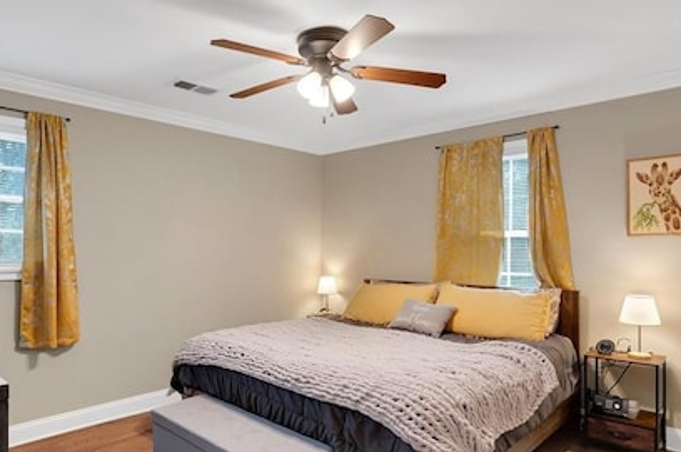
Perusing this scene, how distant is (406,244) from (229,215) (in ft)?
5.78

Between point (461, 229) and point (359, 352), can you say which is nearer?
point (359, 352)

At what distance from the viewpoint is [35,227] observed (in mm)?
3342

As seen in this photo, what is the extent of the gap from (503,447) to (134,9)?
290 cm

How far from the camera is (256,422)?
2.58 meters

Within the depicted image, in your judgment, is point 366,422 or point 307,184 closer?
point 366,422

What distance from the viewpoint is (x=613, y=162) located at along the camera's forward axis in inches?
148

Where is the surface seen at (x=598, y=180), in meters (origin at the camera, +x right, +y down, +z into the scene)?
(1.91, -0.33, 3.83)

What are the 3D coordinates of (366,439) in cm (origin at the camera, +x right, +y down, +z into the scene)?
(11, 98, 221)

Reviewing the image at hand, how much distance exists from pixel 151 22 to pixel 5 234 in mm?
1937

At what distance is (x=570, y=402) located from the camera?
3.67 m

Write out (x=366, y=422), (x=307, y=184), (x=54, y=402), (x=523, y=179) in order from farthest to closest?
(x=307, y=184)
(x=523, y=179)
(x=54, y=402)
(x=366, y=422)

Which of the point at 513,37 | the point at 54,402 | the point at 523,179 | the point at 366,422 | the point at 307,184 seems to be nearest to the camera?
the point at 366,422

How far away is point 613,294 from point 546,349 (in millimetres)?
821

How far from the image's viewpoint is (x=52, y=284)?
10.9 ft

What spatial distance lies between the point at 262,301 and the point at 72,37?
9.88ft

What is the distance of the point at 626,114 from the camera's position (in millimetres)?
3729

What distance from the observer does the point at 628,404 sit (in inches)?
132

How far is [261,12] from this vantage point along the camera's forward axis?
2.45 metres

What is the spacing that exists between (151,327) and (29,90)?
2041mm

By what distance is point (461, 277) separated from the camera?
441cm

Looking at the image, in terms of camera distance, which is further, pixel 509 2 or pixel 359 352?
pixel 359 352

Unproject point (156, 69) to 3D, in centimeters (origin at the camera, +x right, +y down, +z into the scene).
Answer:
(-123, -104, 321)
